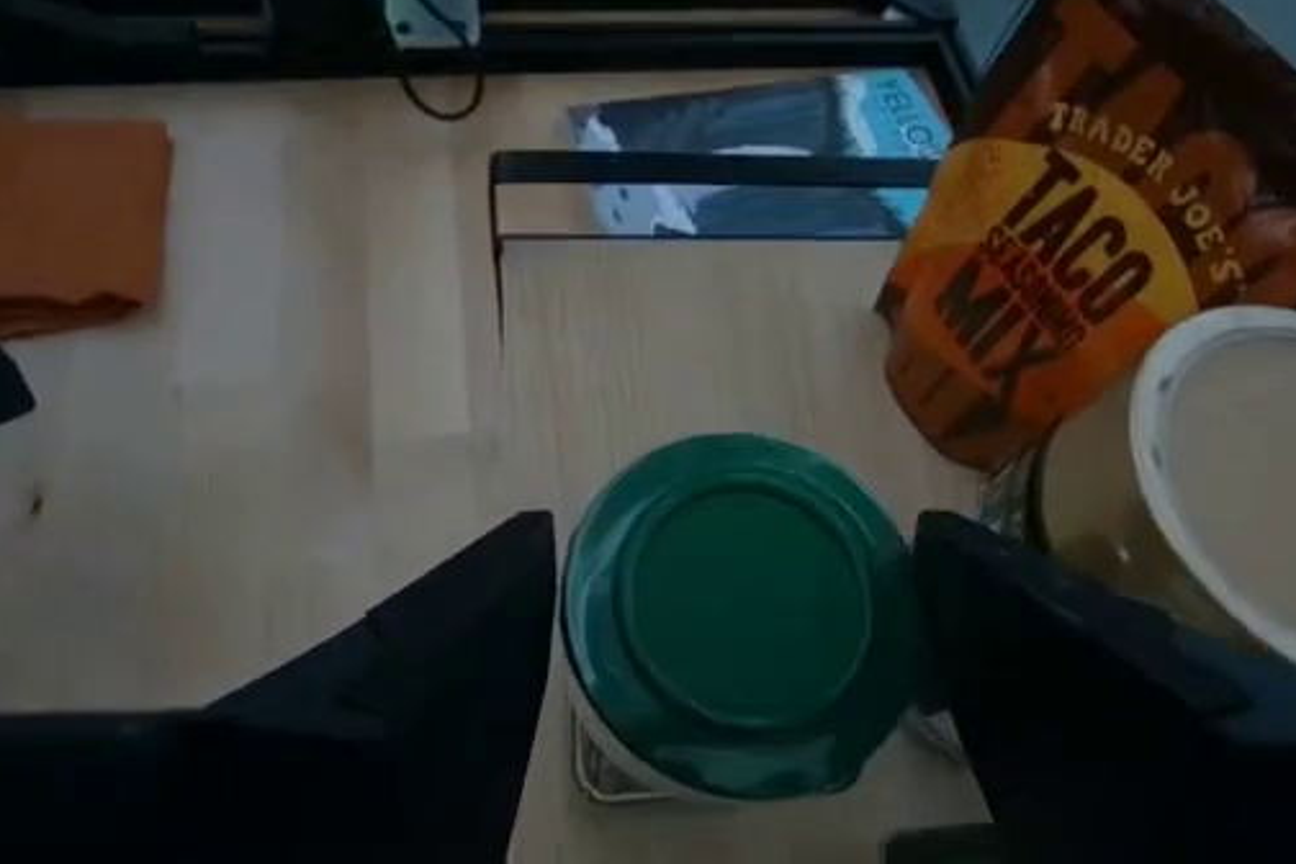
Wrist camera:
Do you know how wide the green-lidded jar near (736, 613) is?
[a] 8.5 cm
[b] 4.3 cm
[b]
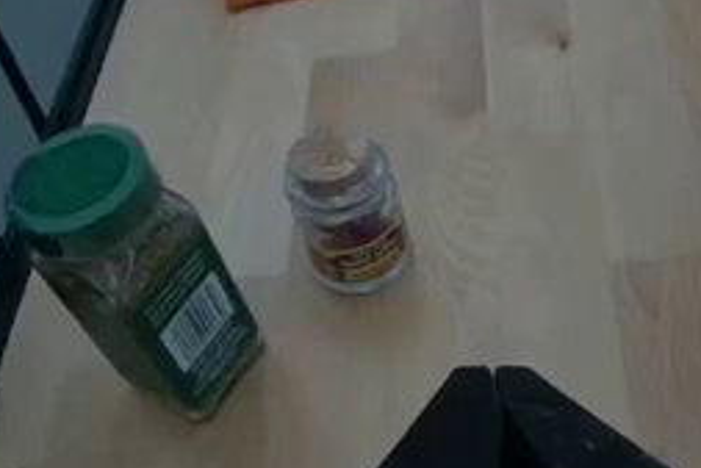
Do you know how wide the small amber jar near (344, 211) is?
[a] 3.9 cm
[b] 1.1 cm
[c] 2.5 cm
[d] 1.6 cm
[a]
